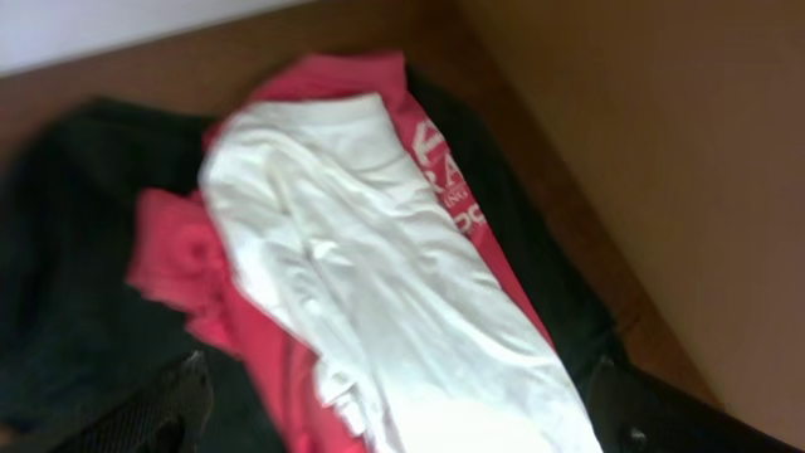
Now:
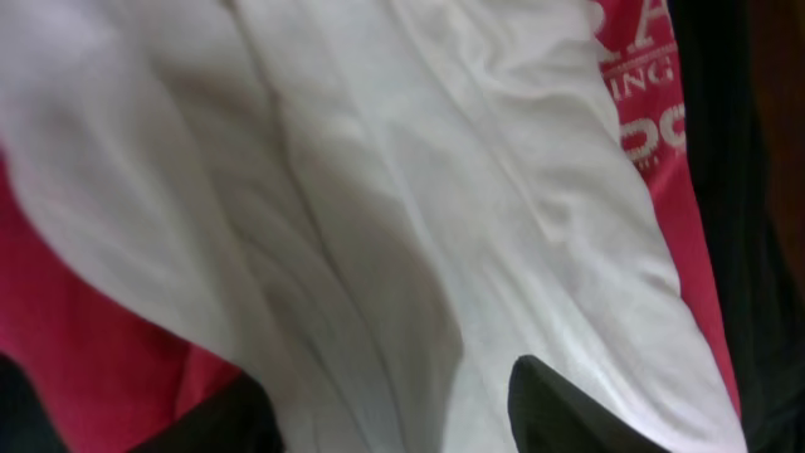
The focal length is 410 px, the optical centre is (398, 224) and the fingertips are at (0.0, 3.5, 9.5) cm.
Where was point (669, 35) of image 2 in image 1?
[461, 179]
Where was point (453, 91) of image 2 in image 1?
[371, 222]
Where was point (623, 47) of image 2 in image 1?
[444, 186]
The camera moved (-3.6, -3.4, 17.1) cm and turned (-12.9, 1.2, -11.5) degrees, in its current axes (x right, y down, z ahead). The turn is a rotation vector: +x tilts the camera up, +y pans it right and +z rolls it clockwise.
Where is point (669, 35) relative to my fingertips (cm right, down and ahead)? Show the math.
Match in image 1: (461, 179)
Lens distortion: small
Without the rotation = (461, 179) rotated by (12.9, -1.2, 11.5) degrees = (473, 96)
Shift in x = 473 - 669 = -196 px
Pixels from centre = 473 - 398 = 75 px
Depth = (focal length · move right - pixels from centre · move ahead) / shift = (410 · (-3.6) - 75 · 17.1) / (-196) = (-1476 - 1282.5) / (-196) = -2758.5 / (-196) = 14.1 cm
Right of the camera ≈ 9.5 cm
Down from the camera ≈ -6.6 cm
Offset = (right, down, depth) - fingertips = (9.5, -6.6, 14.1) - (0.0, 3.5, 9.5) = (9.5, -10.1, 4.6) cm
Would closing now pinch that exact spot? no
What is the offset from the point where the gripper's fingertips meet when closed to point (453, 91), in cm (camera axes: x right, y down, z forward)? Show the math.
Match in image 1: (371, 222)
Lens distortion: small
Without the rotation = (371, 222) rotated by (12.9, -1.2, 11.5) degrees = (372, 122)
Shift in x = 372 - 453 = -81 px
Pixels from centre = 372 - 398 = -26 px
Depth = (focal length · move right - pixels from centre · move ahead) / shift = (410 · (-3.6) - (-26) · 17.1) / (-81) = (-1476 - (-444.6)) / (-81) = -1031.4 / (-81) = 12.7 cm
Right of the camera = (x - centre x) · depth / focal length = (453 - 398) · 12.7 / 410 = 1.7 cm
Down from the camera = (y - centre y) · depth / focal length = (91 - 224) · 12.7 / 410 = -4.1 cm
Offset = (right, down, depth) - fingertips = (1.7, -4.1, 12.7) - (0.0, 3.5, 9.5) = (1.7, -7.6, 3.2) cm
Would closing now pinch that exact spot? no
